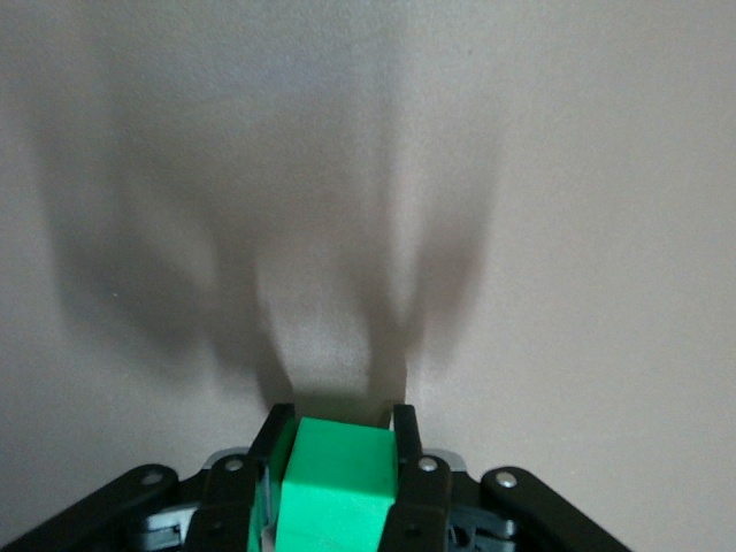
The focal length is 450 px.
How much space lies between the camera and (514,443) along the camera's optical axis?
172 mm

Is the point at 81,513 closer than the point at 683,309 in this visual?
Yes

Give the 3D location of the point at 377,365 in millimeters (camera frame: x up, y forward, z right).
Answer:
(-30, 158, 2)

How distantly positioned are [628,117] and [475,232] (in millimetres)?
58

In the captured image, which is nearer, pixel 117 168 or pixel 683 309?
pixel 117 168

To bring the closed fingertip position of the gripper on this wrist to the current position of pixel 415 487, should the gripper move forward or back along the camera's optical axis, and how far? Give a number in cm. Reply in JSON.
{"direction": "back", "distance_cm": 5.8}

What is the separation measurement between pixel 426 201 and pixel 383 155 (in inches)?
0.78

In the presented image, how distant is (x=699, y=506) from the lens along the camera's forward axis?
0.186 m

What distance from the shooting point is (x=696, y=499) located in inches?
7.29

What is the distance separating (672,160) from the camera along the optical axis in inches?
5.58

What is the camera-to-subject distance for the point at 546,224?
0.147 metres

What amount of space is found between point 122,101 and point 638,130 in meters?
0.155

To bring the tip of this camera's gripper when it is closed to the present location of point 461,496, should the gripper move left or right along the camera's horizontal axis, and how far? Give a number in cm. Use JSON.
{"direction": "right", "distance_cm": 3.3}

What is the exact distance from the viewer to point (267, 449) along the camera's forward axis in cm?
12.8

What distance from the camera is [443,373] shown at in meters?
0.161

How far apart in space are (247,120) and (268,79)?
1.3 centimetres

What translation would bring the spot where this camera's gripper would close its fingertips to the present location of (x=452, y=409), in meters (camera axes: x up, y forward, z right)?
(0.014, 0.001, 0.041)

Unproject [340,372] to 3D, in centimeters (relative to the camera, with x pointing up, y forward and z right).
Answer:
(-3.2, 15.8, -1.1)

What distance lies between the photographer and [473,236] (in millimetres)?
146

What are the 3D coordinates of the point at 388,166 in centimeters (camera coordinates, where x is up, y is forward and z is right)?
(3.5, 13.7, 0.5)

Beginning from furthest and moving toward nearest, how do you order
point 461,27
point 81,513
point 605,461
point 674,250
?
1. point 605,461
2. point 674,250
3. point 461,27
4. point 81,513

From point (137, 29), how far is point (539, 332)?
157 mm

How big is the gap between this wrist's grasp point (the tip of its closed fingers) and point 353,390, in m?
0.024

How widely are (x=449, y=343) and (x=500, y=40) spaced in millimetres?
97

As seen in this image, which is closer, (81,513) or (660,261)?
(81,513)

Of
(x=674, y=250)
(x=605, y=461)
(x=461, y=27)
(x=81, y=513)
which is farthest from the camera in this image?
(x=605, y=461)

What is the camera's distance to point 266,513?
0.402 feet
